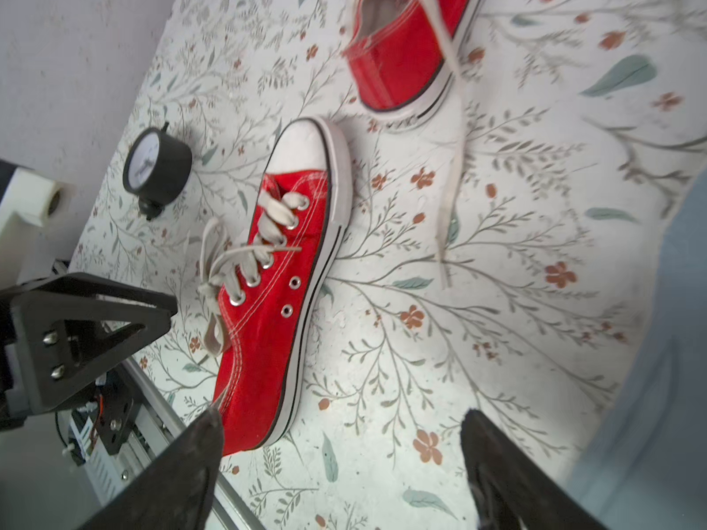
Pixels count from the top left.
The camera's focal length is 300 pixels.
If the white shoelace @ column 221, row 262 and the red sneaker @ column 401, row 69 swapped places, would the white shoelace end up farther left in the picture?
no
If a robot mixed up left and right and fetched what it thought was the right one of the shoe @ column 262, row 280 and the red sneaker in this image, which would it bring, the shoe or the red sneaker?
the shoe
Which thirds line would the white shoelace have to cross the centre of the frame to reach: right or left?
right
